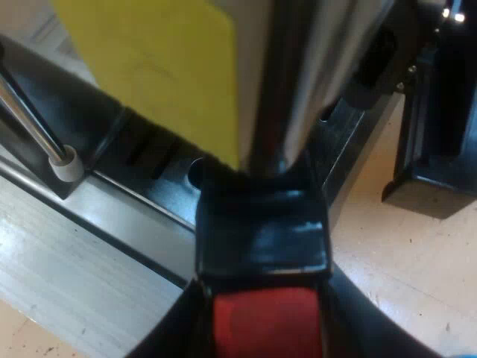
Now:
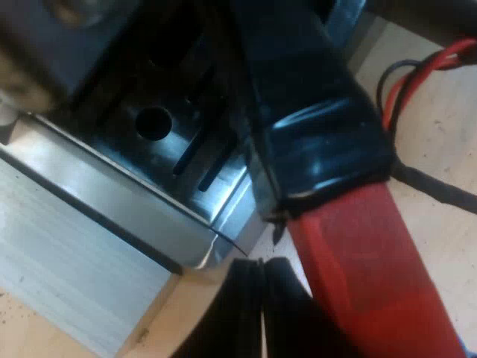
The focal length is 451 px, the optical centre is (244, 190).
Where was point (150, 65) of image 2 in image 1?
hidden
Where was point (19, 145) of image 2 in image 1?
[78, 199]
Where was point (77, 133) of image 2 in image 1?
[134, 185]
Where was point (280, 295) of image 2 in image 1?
on the gripper
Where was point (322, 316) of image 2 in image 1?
on the gripper
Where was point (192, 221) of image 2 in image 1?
hidden
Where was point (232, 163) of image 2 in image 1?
hidden
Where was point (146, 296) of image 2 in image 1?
hidden
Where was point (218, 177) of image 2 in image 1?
hidden
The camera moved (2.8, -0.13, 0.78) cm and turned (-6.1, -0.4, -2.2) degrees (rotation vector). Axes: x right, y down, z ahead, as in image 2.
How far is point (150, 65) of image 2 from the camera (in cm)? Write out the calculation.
Same point in image 1: hidden, so can't triangulate
Estimated depth ≈ 23.8 cm
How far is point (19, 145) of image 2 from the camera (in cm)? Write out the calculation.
Same point in image 1: (78, 199)
Lens distortion: small
Corrected for the turn = (78, 199) rotated by (6.1, 0.4, 2.2) degrees = (82, 145)
Disparity in x = 82 - 19 = 63 px
Pixels from centre = 82 - 244 = -162 px
Depth = (focal length × move right - pixels from centre × move ahead) / disparity = (451 × 2.8 - (-162) × 0.78) / 63 = (1262.8 - (-126.36)) / 63 = 1389.16 / 63 = 22.1 cm
